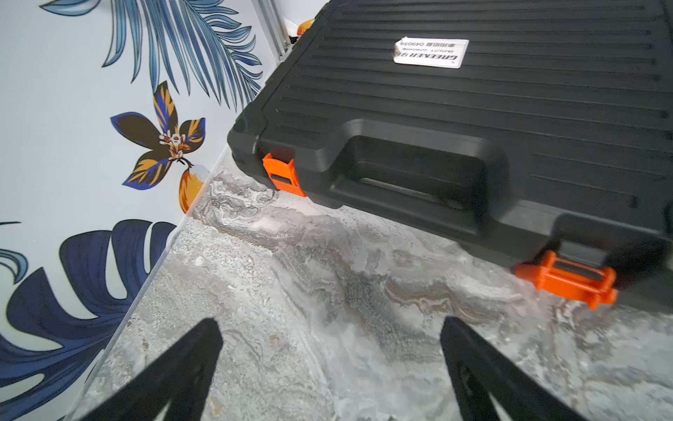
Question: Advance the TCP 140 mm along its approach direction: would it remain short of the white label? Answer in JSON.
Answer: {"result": true}

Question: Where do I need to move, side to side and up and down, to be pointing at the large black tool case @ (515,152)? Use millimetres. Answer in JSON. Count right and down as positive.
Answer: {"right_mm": 120, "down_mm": -44}

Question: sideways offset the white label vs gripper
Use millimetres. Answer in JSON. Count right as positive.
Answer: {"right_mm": 88}

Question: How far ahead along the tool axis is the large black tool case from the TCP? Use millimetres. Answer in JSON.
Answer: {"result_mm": 87}

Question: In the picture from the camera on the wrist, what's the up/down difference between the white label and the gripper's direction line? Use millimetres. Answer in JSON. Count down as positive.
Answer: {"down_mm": -104}

